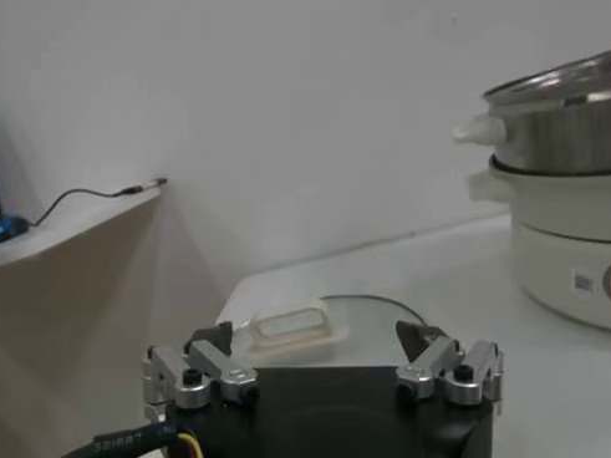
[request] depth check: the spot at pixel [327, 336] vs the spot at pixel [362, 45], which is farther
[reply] the spot at pixel [362, 45]
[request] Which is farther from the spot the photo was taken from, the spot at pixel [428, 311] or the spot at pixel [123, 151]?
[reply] the spot at pixel [123, 151]
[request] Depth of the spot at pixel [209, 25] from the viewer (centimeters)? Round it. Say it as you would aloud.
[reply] sixty-seven centimetres
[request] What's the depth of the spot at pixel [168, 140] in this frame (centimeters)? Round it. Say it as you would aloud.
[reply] seventy-three centimetres
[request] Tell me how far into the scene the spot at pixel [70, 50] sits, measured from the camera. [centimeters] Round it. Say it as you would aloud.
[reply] seventy centimetres
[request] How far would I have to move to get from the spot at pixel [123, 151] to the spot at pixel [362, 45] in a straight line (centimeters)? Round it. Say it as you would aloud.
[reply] forty-six centimetres
